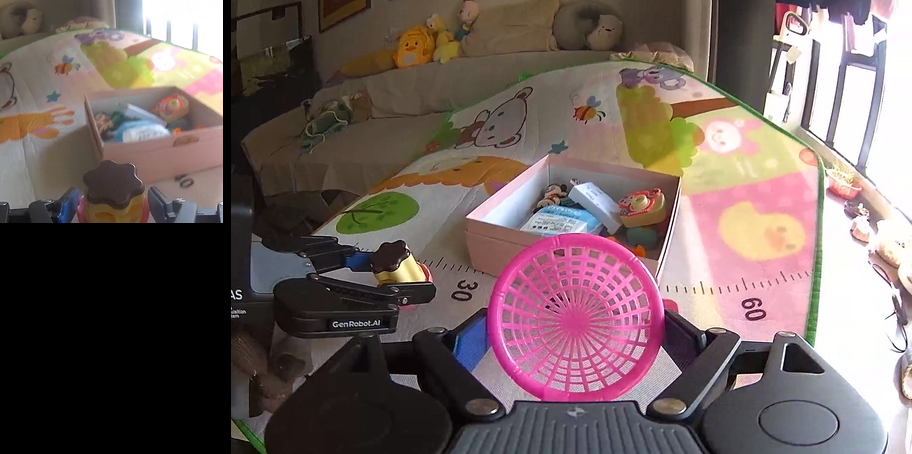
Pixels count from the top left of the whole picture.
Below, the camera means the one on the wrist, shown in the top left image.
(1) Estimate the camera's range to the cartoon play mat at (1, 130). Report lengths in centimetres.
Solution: Roughly 41.9 centimetres.
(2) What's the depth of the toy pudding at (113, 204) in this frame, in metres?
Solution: Roughly 0.107 metres.
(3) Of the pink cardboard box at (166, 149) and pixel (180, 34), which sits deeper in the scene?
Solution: Pixel (180, 34).
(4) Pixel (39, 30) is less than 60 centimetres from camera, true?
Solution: No.
